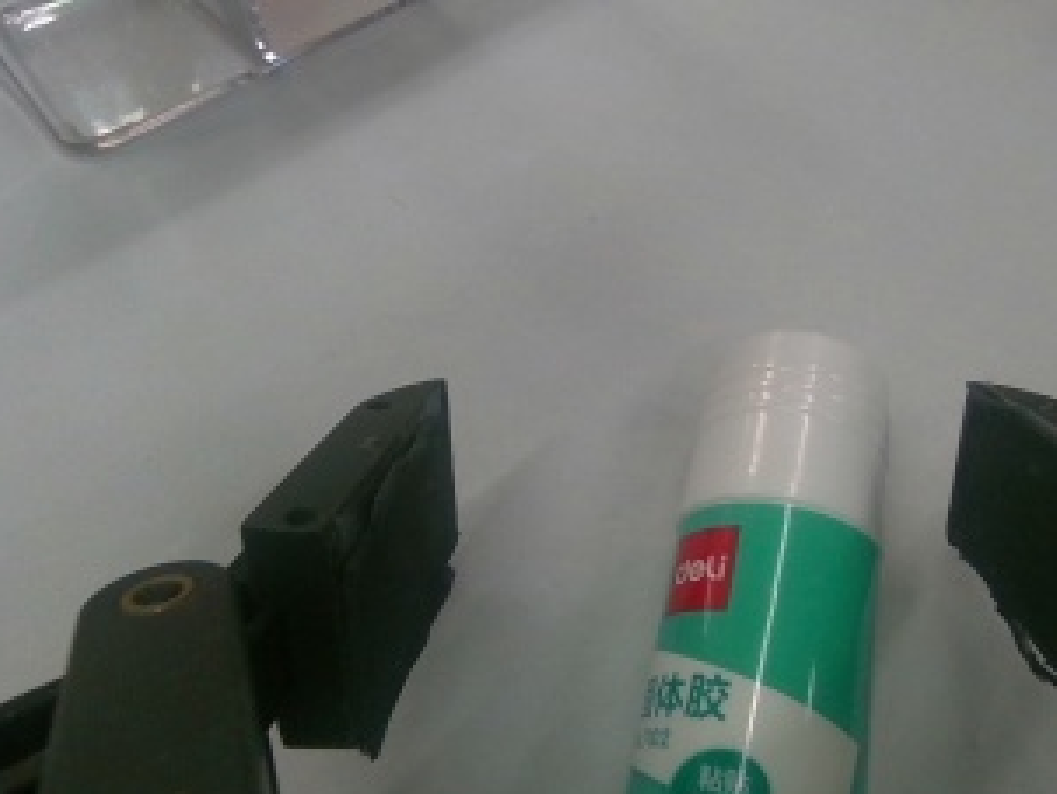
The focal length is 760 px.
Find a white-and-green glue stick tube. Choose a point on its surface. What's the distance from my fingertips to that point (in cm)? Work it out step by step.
Where the fingertips would meet: at (694, 433), depth ≈ 11.2 cm
White-and-green glue stick tube: at (754, 736), depth ≈ 7.5 cm
Forward = object depth − fingertip depth = 7.5 − 11.2 = -3.7 cm
Right of the fingertips ≈ 0.3 cm
Down from the fingertips ≈ 2.9 cm
Total distance = √(forward² + right² + down²) = √((-3.7)² + 0.3² + 2.9²) = 4.7 cm
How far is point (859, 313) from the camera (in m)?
0.134
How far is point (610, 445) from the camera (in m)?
0.119
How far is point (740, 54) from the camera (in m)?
0.172
